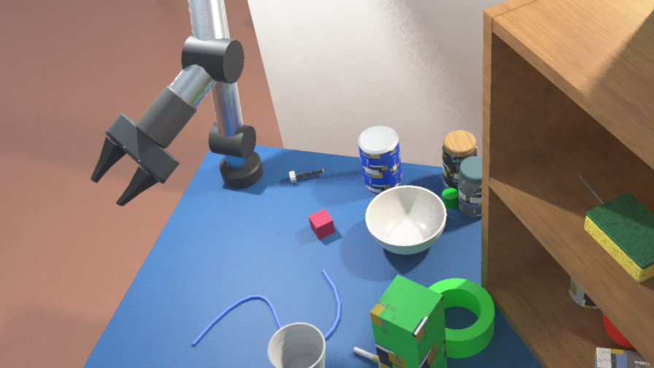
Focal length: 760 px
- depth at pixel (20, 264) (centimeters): 226
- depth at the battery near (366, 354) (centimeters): 118
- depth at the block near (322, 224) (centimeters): 135
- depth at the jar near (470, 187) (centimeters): 129
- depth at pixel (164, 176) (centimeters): 108
